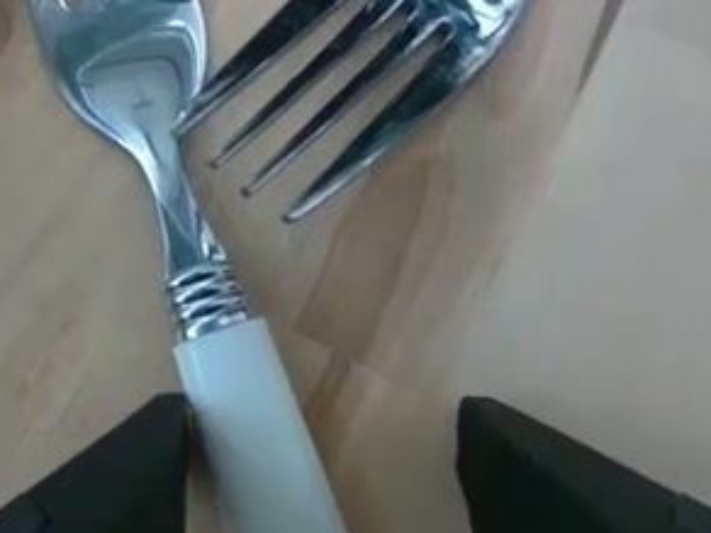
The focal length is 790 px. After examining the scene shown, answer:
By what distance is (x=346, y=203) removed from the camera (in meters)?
0.111

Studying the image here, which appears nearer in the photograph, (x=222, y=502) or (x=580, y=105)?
(x=222, y=502)

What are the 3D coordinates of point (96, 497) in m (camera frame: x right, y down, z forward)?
(-0.024, 0.021, 0.070)

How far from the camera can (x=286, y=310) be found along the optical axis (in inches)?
4.27

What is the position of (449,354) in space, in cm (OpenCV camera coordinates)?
(1.2, 1.2, 11.0)

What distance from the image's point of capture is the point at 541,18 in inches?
4.65

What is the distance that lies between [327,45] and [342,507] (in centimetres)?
6.4

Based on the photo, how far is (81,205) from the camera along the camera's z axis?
0.107 meters

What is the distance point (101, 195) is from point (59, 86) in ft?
0.056

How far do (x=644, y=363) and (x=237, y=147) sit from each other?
63mm

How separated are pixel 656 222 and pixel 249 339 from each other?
59 millimetres

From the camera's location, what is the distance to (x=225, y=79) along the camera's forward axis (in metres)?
0.111

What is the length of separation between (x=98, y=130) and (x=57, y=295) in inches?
0.94

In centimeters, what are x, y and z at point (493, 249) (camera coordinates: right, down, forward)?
(1.9, -0.2, 11.3)

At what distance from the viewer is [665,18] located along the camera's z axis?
120mm

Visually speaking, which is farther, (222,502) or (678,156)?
(678,156)

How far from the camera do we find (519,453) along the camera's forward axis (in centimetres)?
8.8

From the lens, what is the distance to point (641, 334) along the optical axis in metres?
0.113

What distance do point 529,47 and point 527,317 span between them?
0.127 feet

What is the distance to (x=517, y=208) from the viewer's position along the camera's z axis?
0.114 meters
